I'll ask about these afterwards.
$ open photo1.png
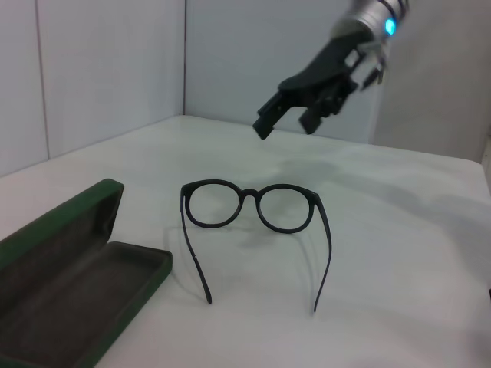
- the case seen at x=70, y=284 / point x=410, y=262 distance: 31.4cm
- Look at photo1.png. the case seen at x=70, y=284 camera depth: 37.4cm
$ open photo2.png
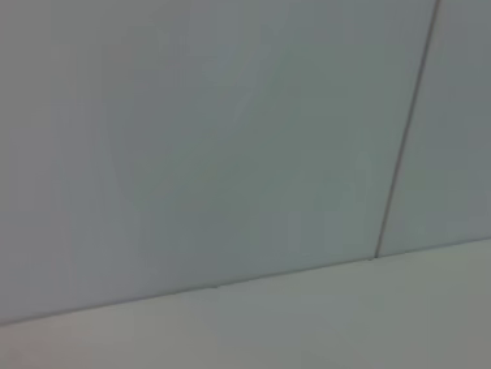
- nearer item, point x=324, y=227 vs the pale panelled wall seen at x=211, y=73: The pale panelled wall seen at x=211, y=73
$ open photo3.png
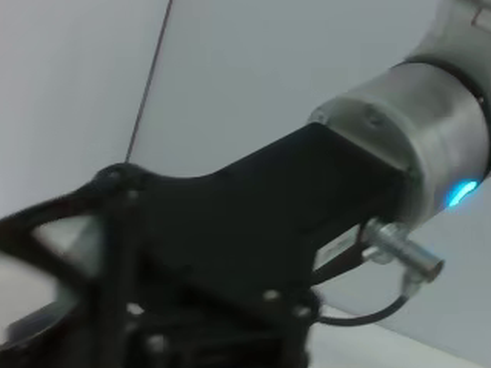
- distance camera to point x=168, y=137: 91.0cm
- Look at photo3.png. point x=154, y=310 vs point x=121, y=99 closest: Point x=154, y=310
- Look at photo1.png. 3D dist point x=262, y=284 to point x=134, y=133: 50.6cm
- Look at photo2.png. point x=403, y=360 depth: 41.6cm
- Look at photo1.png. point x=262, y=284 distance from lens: 41.0cm
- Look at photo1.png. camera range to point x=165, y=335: 34.0cm
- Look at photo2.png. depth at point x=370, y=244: 53.6cm
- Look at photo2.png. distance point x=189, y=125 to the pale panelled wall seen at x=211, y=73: 2.9cm
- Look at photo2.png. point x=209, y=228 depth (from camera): 43.9cm
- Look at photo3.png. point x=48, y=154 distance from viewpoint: 79.2cm
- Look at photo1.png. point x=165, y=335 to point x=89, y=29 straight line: 51.6cm
